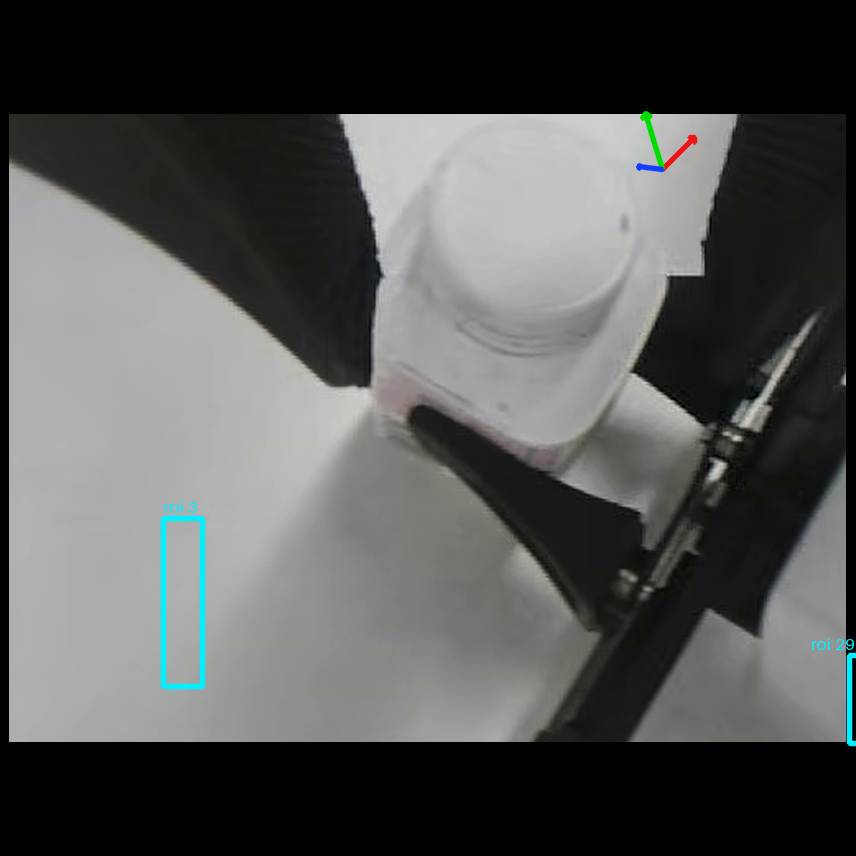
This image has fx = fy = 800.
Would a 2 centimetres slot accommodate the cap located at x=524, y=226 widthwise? No
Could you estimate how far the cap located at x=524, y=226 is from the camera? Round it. 14 centimetres
